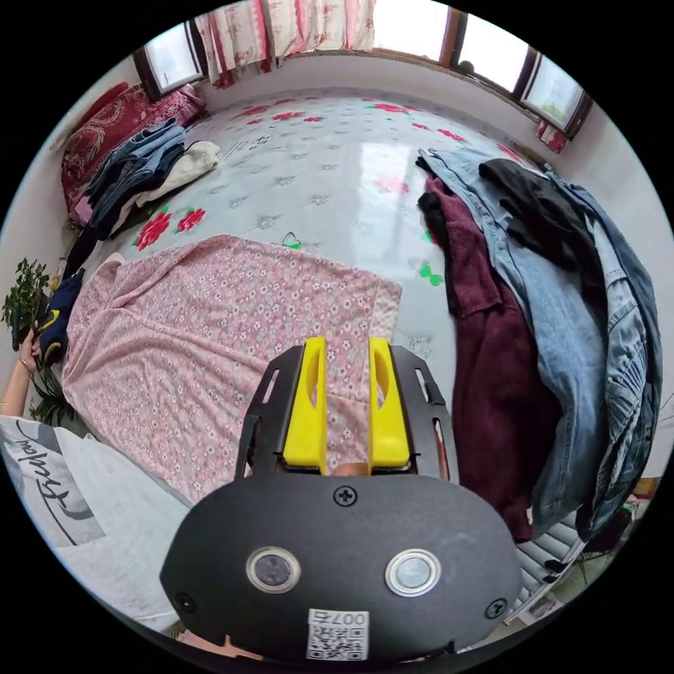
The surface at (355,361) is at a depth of 26.3 cm.
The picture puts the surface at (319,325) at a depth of 27.5 cm.
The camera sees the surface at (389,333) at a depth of 27.3 cm.
